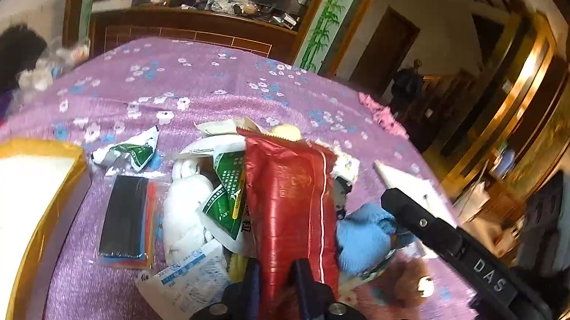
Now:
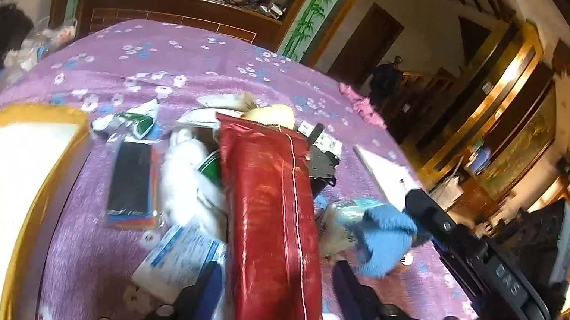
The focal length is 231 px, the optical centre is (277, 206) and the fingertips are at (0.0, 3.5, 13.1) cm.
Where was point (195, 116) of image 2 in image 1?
[198, 145]
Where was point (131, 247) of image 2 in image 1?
[127, 286]
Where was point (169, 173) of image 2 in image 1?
[172, 207]
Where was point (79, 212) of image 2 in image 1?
[78, 248]
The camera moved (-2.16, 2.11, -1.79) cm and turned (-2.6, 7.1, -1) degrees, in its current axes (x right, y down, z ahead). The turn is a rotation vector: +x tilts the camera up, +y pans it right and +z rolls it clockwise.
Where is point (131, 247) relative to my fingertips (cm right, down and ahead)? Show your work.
Match in image 1: (127, 286)
Lens distortion: too large to triangulate
Estimated depth ≈ 14.1 cm
Right of the camera ≈ -10.5 cm
Down from the camera ≈ 3.0 cm
From the fingertips = (right, down, depth) - fingertips = (-10.5, 3.0, 14.1) - (0.0, 3.5, 13.1) = (-10.5, -0.5, 1.0) cm
Between the fingers? no
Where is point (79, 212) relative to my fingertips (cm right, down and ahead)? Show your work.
Match in image 1: (78, 248)
Lens distortion: too large to triangulate
Estimated depth ≈ 13.1 cm
Right of the camera ≈ -15.5 cm
Down from the camera ≈ 0.5 cm
From the fingertips = (right, down, depth) - fingertips = (-15.5, 0.5, 13.1) - (0.0, 3.5, 13.1) = (-15.5, -3.0, 0.0) cm
Between the fingers? no
